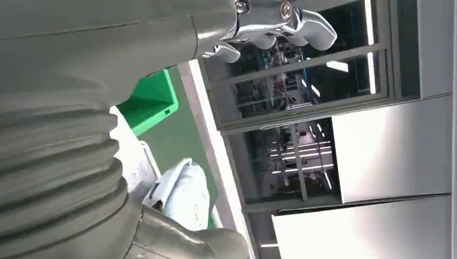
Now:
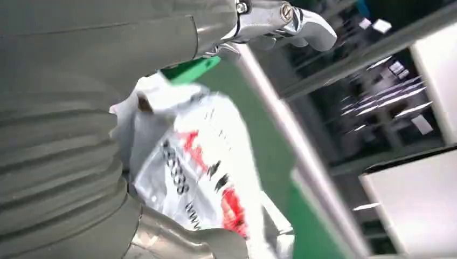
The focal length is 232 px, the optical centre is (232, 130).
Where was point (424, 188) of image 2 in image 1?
[317, 235]
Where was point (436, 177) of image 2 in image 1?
[327, 227]
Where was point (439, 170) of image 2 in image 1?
[329, 222]
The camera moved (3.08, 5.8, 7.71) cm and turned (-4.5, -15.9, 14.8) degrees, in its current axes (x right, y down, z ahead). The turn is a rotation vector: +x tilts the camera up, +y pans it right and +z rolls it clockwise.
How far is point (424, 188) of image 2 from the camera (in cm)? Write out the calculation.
Same point in image 1: (317, 235)
Lens distortion: small
With the camera's turn undone = (317, 235) rotated by (4.5, 15.9, -14.8) degrees = (423, 193)
Parallax in y = 193 - 188 = 5 px, too small to triangulate
Depth by eye ≈ 210.7 cm
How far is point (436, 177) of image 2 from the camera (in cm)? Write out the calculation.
Same point in image 1: (327, 227)
Lens distortion: small
With the camera's turn undone = (327, 227) rotated by (4.5, 15.9, -14.8) degrees = (434, 182)
Parallax in y = 182 - 177 = 5 px, too small to triangulate
Depth by eye ≈ 204.3 cm
